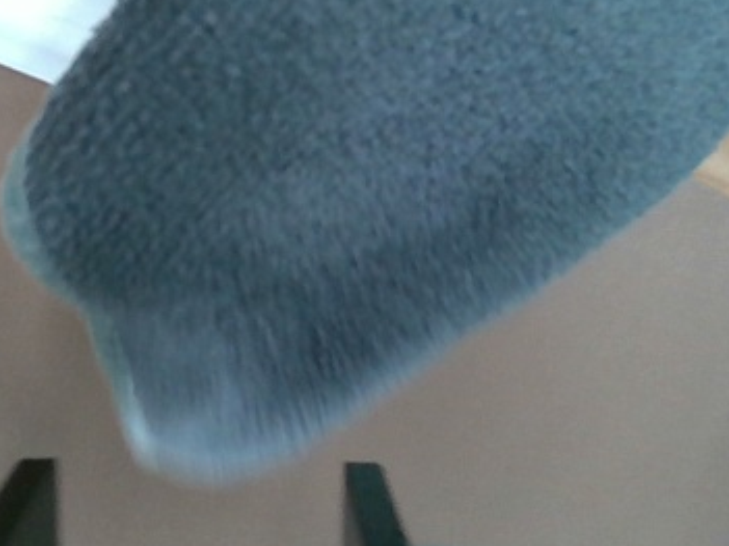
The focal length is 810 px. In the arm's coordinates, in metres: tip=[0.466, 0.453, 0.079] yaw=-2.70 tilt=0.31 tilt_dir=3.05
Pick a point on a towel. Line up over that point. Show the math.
Towel: at (441, 19)
Spot straight below the gripper: (144, 345)
Gap right in the image ≈ 0.025 m
Gap up in the image ≈ 0.097 m
Image right, in the arm's axes = (cos(yaw), sin(yaw)) = (cos(-2.70), sin(-2.70)) = (-0.904, -0.427)
Image up, in the arm's axes = (-sin(yaw), cos(yaw)) = (0.427, -0.904)
Move = gap right × image right + gap up × image up = 0.025 × (-0.904, -0.427) + 0.097 × (0.427, -0.904) = (0.019, -0.098) m
Goal = tip + move = (0.466, 0.453) + (0.019, -0.098) = (0.485, 0.355) m
Length of the move = √(0.019² + (-0.098)²) = 0.100 m
Lined up to begin with (within 0.02 m)? 0.100 ≥ 0.02, so no
